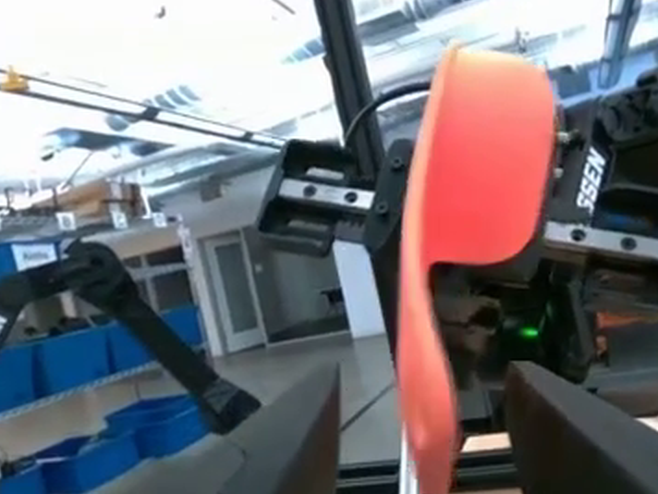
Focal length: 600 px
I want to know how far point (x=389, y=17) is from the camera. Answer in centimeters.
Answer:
387
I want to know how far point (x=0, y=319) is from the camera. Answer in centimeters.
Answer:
70
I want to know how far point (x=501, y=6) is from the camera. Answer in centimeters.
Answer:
381
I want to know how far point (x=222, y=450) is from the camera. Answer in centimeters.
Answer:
7
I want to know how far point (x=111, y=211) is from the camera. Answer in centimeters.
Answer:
364
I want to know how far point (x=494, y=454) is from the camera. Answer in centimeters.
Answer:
70
